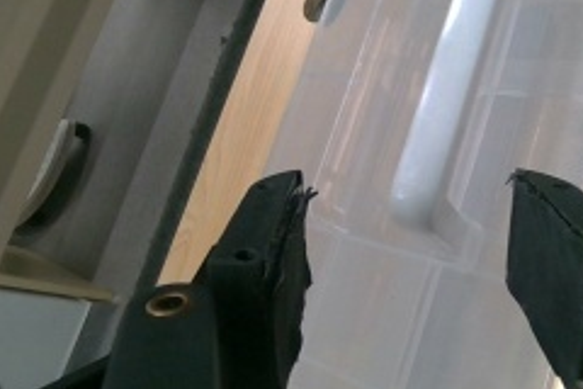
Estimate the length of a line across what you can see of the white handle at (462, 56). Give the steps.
Real size ≈ 1.3 cm
Endpoints: (436, 49), (480, 62)
Apparent size = √((480 − 436)² + (62 − 49)²) = 46 px
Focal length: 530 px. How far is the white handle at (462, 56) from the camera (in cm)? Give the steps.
Depth = focal length × real size ÷ apparent size = 530 × 1.3 ÷ 46 = 15.0 cm
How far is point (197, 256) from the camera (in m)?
0.494
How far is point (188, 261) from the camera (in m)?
0.499
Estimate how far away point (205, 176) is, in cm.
52.5
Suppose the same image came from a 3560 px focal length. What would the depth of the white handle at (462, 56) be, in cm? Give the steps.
Depth = focal length × real size ÷ apparent size = 3560 × 1.3 ÷ 46 = 100.6 cm
